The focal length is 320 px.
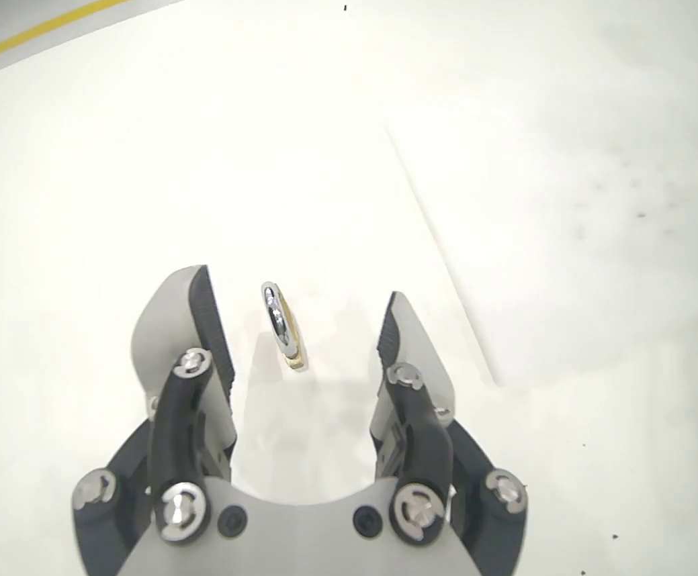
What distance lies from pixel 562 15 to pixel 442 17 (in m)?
0.112

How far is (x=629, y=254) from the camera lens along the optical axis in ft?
0.759

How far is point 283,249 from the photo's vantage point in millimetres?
212

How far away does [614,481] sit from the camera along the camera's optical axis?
0.633 feet

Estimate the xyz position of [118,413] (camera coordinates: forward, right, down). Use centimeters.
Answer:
(17.5, -14.1, 7.7)

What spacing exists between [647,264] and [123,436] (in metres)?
0.359

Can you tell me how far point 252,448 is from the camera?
0.178 m

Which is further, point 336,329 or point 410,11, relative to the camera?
point 410,11

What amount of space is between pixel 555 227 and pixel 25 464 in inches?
14.87

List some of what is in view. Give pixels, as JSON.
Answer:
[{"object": "lock", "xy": [285, 338]}]

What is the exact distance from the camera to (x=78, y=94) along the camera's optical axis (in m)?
0.231

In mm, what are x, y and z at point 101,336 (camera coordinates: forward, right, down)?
(185, -160, 31)

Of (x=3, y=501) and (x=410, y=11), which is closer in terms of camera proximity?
(x=3, y=501)

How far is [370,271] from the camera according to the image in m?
0.213

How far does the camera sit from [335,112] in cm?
24.5

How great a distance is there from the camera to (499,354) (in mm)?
206

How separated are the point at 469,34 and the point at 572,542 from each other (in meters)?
0.370
